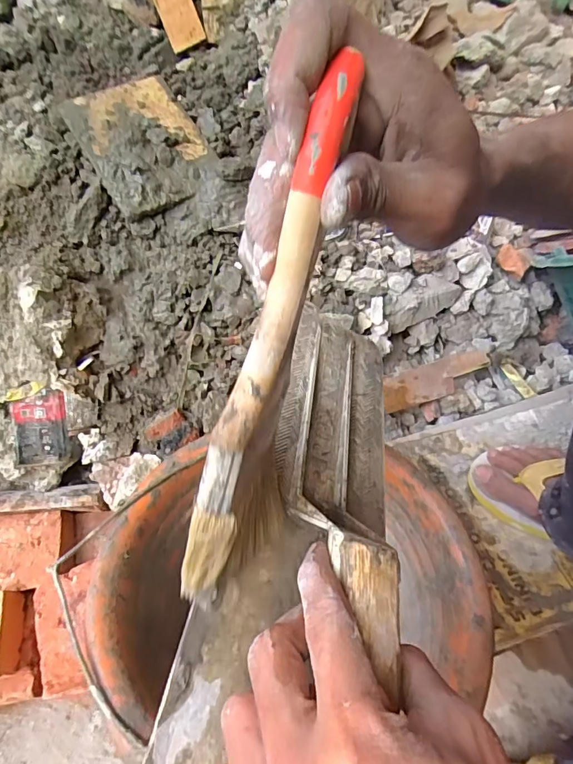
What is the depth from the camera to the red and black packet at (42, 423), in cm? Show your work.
Edges: (39, 394), (39, 464)
Actual span parallel to the image plane ≈ 7.9 cm
Span in the image = 464 - 394 = 70 px
Focal length ≈ 450 px
Depth = focal length * actual span / span in the image = 450 * 7.9 / 70 = 50.8 cm
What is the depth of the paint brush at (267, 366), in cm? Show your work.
Edges: (348, 49), (210, 599)
Actual span parallel to the image plane ≈ 20.4 cm
Span in the image = sqrt((348 - 210)^2 + (599 - 49)^2) = 567 px
Depth = focal length * actual span / span in the image = 450 * 20.4 / 567 = 16.2 cm
